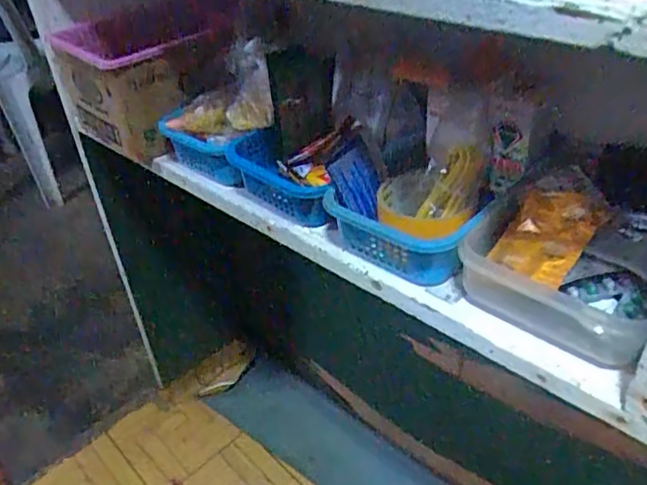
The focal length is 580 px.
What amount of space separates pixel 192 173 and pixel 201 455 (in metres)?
0.679

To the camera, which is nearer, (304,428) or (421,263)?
(421,263)

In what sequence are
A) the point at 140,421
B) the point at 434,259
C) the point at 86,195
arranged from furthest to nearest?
the point at 86,195 → the point at 140,421 → the point at 434,259

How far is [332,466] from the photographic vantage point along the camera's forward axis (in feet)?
3.475

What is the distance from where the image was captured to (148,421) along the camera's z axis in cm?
116.4

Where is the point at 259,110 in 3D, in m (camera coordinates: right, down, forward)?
(-0.064, -0.133, 0.583)

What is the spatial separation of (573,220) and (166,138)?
43.3 cm

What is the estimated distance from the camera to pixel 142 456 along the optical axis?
1104 mm

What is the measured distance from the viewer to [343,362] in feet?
3.755

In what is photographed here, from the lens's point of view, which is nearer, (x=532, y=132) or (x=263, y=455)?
(x=532, y=132)

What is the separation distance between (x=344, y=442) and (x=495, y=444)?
27.9 cm

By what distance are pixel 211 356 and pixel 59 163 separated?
1.214m

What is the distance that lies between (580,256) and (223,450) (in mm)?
884

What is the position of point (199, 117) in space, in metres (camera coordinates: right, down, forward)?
(-0.130, -0.131, 0.605)

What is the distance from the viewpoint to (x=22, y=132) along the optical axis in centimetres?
200.1

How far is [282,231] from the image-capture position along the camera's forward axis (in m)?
0.550

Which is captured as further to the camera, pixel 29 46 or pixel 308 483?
pixel 29 46

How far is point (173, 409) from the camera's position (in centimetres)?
117.8

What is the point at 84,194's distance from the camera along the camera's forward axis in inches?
78.15

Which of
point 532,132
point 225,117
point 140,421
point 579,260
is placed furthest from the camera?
point 140,421

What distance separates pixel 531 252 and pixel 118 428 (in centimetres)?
99.1

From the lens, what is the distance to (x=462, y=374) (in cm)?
84.2

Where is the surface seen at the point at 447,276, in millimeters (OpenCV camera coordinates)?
(100, 28, 467)
